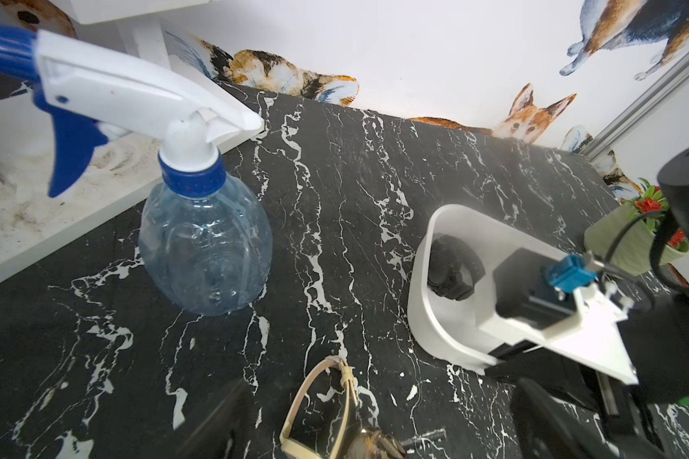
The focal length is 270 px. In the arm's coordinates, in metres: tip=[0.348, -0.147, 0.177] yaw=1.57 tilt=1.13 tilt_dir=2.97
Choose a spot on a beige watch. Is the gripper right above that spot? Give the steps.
Beige watch: at (303, 454)
Where the gripper would land: (314, 428)
Error right in the image ≈ -0.010 m
Error up in the image ≈ -0.015 m
Image right, in the arm's axes = (cos(yaw), sin(yaw)) = (cos(1.57), sin(1.57)) = (0.001, 1.000)
Image up, in the arm's axes = (-sin(yaw), cos(yaw)) = (-1.000, 0.001)
Move = error right × image right + error up × image up = -0.010 × (0.001, 1.000) + (-0.015) × (-1.000, 0.001) = (0.015, -0.010) m
New position = tip + move = (0.348, -0.147) + (0.015, -0.010) = (0.363, -0.157) m
Distance to move = √(0.015² + (-0.010)²) = 0.018 m
Lined up (within 0.02 m)? 0.018 < 0.02, so yes
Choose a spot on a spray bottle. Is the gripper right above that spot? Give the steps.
Spray bottle: at (106, 94)
Where the gripper would land: (314, 428)
Error right in the image ≈ -0.120 m
Error up in the image ≈ 0.091 m
Image right, in the arm's axes = (cos(yaw), sin(yaw)) = (cos(1.57), sin(1.57)) = (0.001, 1.000)
Image up, in the arm's axes = (-sin(yaw), cos(yaw)) = (-1.000, 0.001)
Move = error right × image right + error up × image up = -0.120 × (0.001, 1.000) + 0.091 × (-1.000, 0.001) = (-0.091, -0.120) m
New position = tip + move = (0.348, -0.147) + (-0.091, -0.120) = (0.257, -0.267) m
Distance to move = √((-0.091)² + (-0.120)²) = 0.151 m
Lined up (within 0.02 m)? 0.151 ≥ 0.02, so no
